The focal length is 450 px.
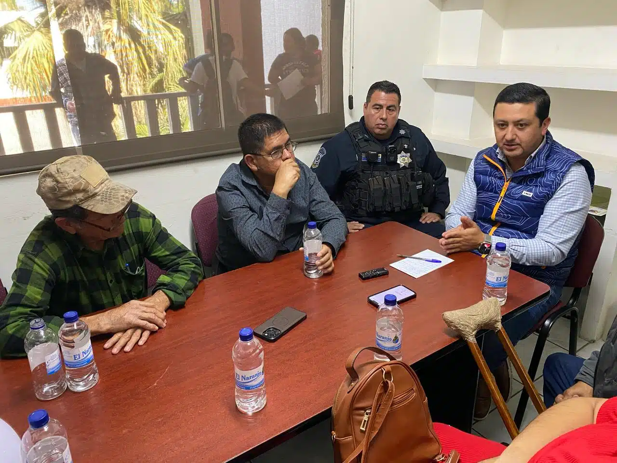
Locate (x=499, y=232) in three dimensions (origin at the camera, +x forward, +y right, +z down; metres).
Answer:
(2.13, 0.90, 0.00)

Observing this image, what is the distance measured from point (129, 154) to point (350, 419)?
1.94m

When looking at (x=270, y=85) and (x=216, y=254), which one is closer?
(x=216, y=254)

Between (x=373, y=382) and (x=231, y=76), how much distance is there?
2.11m

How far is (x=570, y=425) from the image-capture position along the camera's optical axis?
1.06 meters

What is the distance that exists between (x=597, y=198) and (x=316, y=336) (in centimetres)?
240

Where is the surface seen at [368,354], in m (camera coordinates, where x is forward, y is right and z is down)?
(1.30, 0.17, 0.35)

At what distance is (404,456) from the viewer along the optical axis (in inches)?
42.8

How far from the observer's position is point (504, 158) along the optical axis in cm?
213

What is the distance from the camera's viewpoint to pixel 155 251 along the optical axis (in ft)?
5.62

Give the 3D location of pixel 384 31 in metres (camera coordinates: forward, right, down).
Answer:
(3.09, 0.52, -1.36)

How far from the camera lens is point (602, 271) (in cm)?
242

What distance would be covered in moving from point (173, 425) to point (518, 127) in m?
1.81

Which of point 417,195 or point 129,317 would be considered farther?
point 417,195

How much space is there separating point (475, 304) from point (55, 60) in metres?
2.10

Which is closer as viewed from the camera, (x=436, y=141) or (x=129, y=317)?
(x=129, y=317)

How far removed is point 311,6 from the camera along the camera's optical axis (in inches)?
110

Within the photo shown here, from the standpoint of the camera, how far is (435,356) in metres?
1.31

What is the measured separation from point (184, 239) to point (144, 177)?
443 millimetres

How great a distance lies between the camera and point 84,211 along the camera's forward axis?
140cm

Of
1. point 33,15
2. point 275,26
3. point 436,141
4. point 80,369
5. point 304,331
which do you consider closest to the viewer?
point 80,369

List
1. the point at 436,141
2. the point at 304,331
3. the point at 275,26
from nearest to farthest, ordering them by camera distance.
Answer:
the point at 304,331 → the point at 275,26 → the point at 436,141

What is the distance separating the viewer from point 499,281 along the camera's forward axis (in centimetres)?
152
